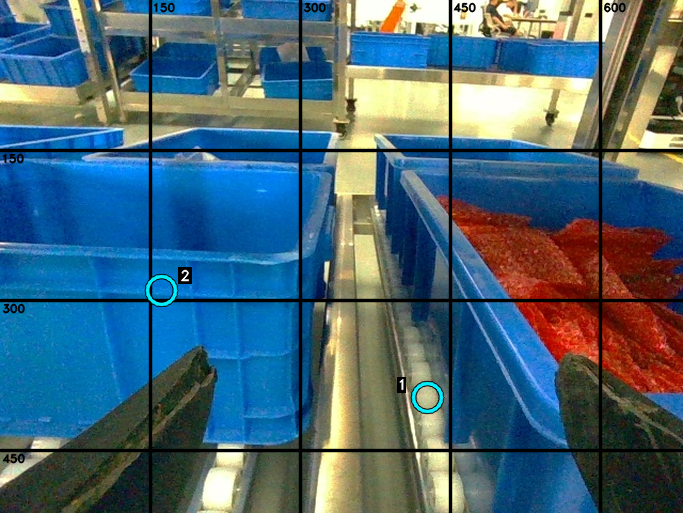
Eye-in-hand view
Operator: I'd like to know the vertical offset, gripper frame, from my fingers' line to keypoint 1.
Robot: down by 246 millimeters
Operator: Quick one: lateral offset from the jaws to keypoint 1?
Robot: right by 62 millimeters
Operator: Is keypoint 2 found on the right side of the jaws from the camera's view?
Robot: no
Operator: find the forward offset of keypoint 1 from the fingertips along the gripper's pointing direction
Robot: 218 millimeters
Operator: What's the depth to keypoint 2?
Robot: 283 millimeters
